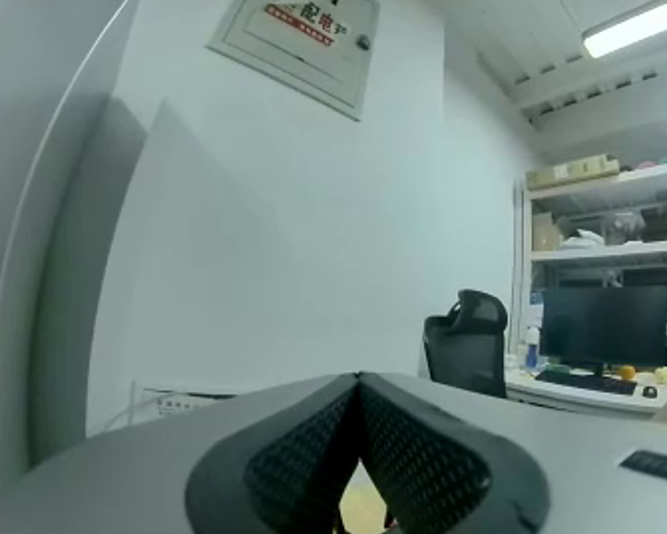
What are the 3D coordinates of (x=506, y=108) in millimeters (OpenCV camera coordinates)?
(1290, -1164, 1827)

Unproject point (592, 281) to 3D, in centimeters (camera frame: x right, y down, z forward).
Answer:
(187.7, 17.2, 176.5)

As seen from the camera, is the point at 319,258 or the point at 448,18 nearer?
the point at 319,258

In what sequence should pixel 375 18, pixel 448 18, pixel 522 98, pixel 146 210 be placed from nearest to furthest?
1. pixel 146 210
2. pixel 375 18
3. pixel 448 18
4. pixel 522 98

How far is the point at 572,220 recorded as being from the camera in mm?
1860

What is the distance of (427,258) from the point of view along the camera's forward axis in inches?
38.30

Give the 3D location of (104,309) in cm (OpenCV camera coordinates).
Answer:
(-44.4, 9.4, 52.5)

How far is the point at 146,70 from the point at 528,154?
2.496m

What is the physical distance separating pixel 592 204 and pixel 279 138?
2.094 meters

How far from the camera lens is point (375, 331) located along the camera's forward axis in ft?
2.813

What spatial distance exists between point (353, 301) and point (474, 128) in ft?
4.592

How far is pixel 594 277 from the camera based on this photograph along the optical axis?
1758 millimetres

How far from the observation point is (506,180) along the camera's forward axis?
1732mm

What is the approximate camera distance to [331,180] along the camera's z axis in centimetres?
78.0

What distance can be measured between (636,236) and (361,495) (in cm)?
226.2

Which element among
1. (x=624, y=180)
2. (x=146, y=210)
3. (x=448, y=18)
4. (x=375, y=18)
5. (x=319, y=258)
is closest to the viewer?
(x=146, y=210)

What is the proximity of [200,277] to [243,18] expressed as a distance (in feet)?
2.203

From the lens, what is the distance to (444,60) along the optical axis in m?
1.420

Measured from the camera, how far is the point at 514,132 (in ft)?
6.134

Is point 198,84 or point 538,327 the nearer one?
point 198,84

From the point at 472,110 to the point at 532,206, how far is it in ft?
2.469

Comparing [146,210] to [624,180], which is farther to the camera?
[624,180]

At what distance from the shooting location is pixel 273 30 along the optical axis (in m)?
0.672
